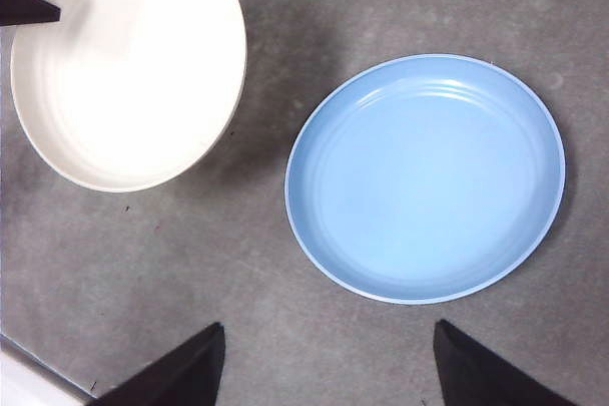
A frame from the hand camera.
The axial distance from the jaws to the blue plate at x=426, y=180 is 9.1 inches.
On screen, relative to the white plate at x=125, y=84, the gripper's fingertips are lower.
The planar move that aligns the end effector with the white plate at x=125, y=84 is 6.4 inches left and 1.9 inches up.
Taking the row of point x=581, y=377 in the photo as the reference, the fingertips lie above it.
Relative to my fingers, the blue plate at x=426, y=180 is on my right.
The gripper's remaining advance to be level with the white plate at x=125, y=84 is 11.0 inches.
